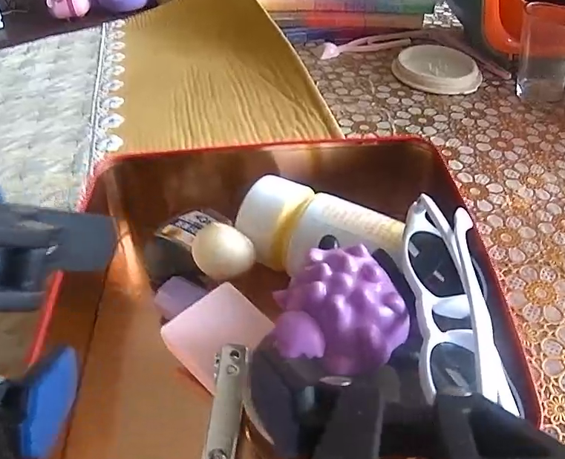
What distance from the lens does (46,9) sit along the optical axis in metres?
1.695

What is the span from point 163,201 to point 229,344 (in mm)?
107

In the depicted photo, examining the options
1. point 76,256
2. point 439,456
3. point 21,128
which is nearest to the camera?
point 439,456

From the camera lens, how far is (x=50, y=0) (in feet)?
5.001

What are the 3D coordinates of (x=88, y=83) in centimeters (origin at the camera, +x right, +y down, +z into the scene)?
(-18.5, -14.4, 50.3)

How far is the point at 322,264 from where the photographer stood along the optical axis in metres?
0.202

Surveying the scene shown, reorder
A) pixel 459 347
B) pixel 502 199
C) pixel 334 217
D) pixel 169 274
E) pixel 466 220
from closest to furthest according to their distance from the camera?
pixel 459 347 < pixel 466 220 < pixel 334 217 < pixel 169 274 < pixel 502 199

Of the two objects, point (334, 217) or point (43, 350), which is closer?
point (43, 350)

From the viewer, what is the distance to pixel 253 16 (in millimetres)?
521

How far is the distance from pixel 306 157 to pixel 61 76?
34.9 cm

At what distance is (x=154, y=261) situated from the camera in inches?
11.36

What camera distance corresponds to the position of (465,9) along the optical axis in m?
0.483

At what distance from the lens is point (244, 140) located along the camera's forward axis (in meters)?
0.407

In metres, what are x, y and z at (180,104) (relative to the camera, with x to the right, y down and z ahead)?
(-0.084, -0.106, 0.455)

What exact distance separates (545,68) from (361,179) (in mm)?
261

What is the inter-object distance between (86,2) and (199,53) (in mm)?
1284

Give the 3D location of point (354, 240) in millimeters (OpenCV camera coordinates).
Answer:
(32, 5, 242)

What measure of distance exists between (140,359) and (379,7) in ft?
1.377

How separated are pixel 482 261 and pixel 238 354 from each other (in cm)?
10.8

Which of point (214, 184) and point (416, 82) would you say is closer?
point (214, 184)

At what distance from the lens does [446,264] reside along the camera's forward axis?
21.1 cm

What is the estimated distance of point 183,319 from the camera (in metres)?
0.245

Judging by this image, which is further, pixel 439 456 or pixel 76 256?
pixel 76 256
